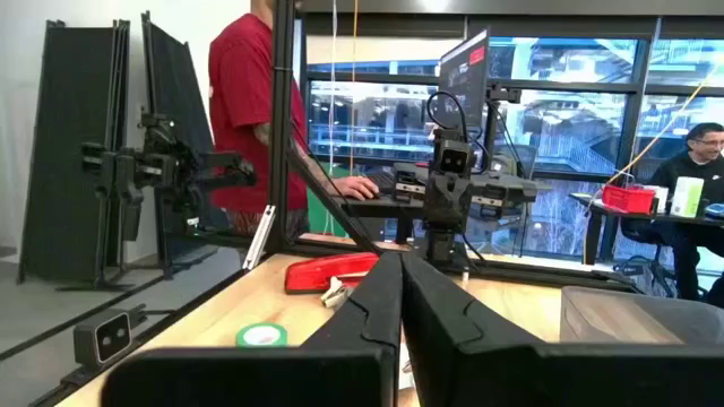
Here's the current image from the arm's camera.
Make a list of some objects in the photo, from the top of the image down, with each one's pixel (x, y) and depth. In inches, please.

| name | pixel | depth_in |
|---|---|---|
| black folding panel | [172, 83] | 111.1 |
| red plastic basket | [632, 200] | 85.8 |
| black folding panel | [63, 236] | 103.2 |
| red pencil case | [313, 275] | 24.8 |
| clear plastic container | [587, 315] | 19.8 |
| green tape roll | [259, 335] | 17.6 |
| black camera | [103, 338] | 15.7 |

